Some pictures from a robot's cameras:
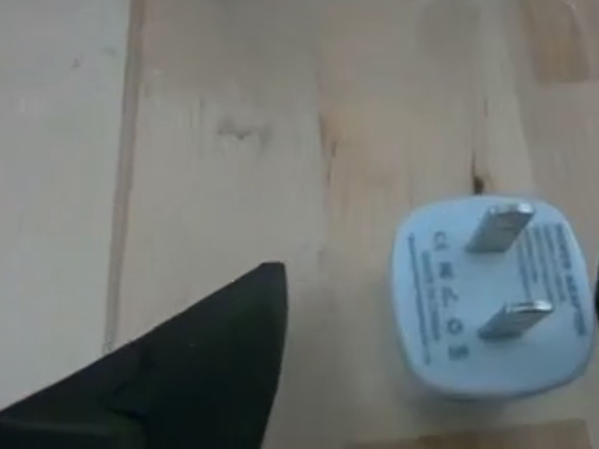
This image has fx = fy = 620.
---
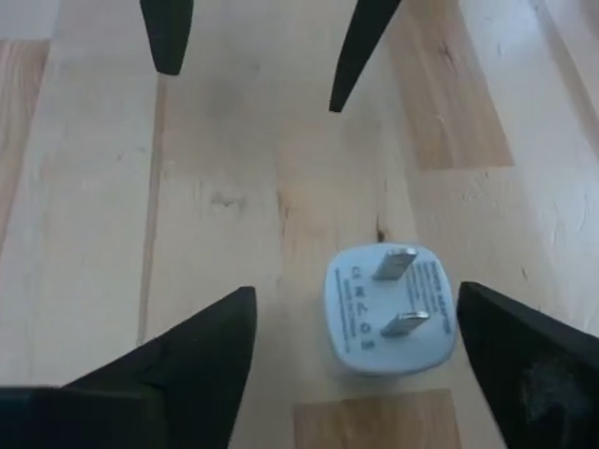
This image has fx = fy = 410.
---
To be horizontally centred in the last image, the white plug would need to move left.
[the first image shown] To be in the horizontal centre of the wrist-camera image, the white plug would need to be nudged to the left.
